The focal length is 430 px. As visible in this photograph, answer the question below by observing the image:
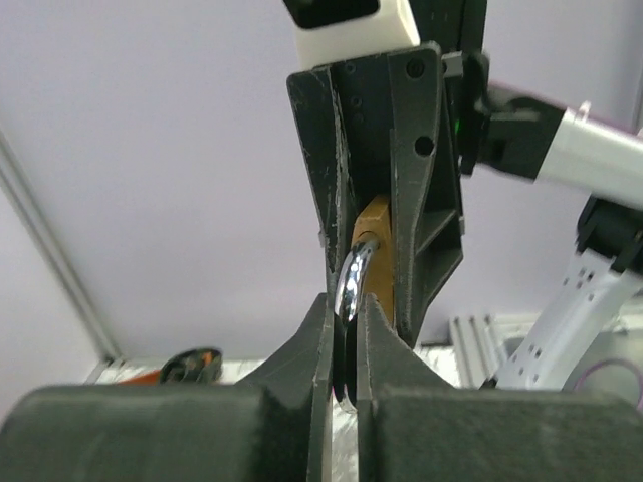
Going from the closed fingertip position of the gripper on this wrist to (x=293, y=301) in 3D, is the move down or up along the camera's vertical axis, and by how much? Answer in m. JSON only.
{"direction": "down", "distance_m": 0.099}

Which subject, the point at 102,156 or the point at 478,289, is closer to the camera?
the point at 102,156

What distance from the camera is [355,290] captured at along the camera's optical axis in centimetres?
13.1

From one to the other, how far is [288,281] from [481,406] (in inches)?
31.87

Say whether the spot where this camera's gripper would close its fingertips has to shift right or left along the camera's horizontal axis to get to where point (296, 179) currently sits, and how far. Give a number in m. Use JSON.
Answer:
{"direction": "left", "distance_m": 0.049}

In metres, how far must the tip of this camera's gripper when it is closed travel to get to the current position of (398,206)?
0.040

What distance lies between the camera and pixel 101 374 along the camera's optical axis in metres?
0.908

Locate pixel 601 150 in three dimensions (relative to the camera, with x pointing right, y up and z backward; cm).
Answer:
(22.2, 7.2, -32.5)

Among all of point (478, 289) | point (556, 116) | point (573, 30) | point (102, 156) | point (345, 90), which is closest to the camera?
point (345, 90)

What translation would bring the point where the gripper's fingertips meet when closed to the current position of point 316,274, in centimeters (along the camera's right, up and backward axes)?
(-1.7, -4.3, -67.1)

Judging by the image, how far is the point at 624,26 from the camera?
0.567 meters

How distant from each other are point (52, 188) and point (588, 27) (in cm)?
89.1

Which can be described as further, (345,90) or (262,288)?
(262,288)

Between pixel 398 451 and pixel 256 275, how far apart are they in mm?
813

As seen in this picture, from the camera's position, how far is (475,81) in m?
0.260

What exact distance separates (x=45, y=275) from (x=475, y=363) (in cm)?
79.8

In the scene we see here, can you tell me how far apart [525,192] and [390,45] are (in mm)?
601

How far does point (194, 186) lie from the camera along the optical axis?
0.758 m

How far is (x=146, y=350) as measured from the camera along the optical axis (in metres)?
0.967

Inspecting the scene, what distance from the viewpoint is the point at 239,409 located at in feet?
0.110

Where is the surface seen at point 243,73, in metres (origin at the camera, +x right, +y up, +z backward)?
(-0.115, 0.249, -0.655)

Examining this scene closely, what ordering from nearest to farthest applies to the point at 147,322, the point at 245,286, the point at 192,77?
the point at 192,77 < the point at 245,286 < the point at 147,322

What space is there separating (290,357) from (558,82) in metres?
0.681

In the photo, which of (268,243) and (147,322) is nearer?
(268,243)

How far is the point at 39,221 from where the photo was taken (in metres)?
0.809

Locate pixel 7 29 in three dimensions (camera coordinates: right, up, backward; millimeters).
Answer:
(-455, 308, -664)

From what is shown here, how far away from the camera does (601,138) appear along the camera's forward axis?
32.0 centimetres
